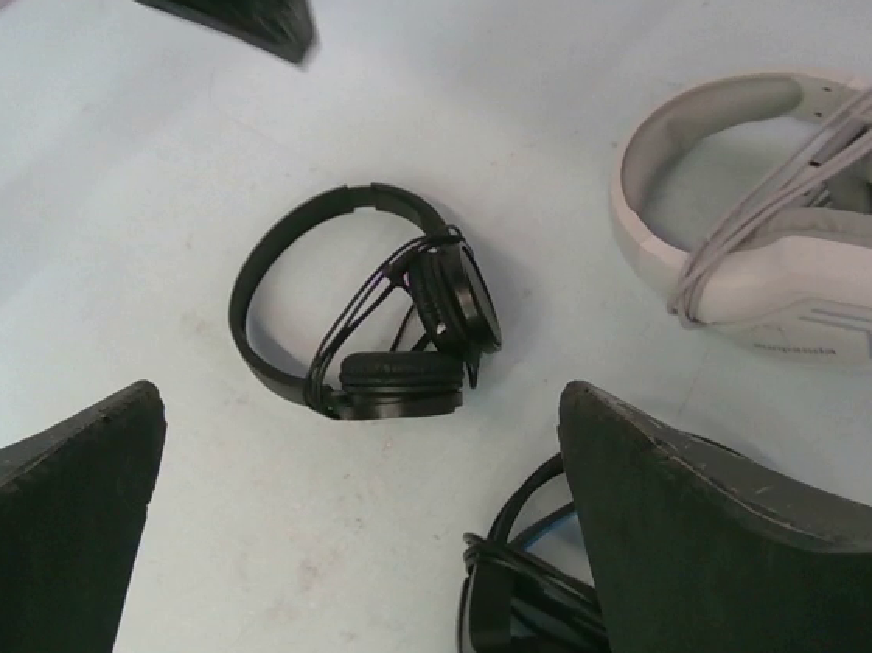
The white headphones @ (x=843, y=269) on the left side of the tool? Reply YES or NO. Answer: NO
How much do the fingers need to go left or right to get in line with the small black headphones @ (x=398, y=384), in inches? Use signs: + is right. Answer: +0.8
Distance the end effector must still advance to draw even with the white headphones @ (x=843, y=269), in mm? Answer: 132
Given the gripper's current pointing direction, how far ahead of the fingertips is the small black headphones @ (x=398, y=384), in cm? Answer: 11.0
